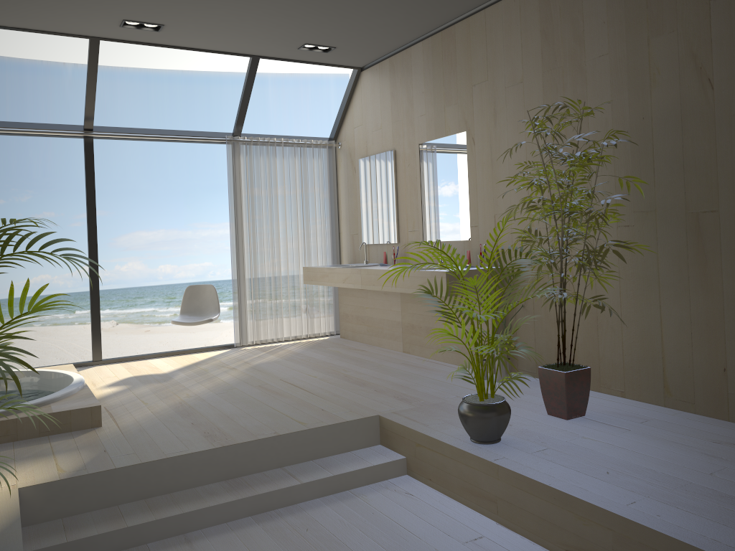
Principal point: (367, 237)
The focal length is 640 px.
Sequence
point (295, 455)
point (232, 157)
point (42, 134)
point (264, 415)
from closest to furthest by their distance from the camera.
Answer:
point (295, 455) → point (264, 415) → point (42, 134) → point (232, 157)

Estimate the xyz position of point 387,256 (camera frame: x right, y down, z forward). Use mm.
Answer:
(196, 183, 6092)

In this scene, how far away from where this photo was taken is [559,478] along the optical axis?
8.58 feet

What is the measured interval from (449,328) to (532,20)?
2482 millimetres

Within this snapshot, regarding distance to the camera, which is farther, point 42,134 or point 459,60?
point 42,134

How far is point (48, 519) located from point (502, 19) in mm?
4130

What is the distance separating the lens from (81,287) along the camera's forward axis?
1505cm

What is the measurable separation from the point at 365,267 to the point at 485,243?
51.0 inches

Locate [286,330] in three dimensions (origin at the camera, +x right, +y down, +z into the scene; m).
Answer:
(-0.84, 0.95, 6.51)

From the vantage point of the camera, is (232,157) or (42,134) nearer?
(42,134)

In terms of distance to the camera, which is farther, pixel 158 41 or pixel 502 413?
pixel 158 41

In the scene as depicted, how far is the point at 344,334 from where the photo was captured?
21.8 feet

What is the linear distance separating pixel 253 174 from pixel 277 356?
1837 millimetres

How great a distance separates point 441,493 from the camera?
10.4ft

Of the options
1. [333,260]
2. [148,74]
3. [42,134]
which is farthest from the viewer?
[148,74]

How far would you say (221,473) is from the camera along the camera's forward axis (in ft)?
10.5

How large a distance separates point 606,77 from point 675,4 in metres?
0.54

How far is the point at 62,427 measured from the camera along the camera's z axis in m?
3.58

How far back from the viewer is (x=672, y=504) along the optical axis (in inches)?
91.6

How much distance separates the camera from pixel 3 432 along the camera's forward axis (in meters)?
3.43

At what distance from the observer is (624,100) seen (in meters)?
3.76

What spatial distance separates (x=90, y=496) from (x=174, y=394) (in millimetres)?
1514

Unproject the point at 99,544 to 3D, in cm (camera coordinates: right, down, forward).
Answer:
(-112, 129, 266)
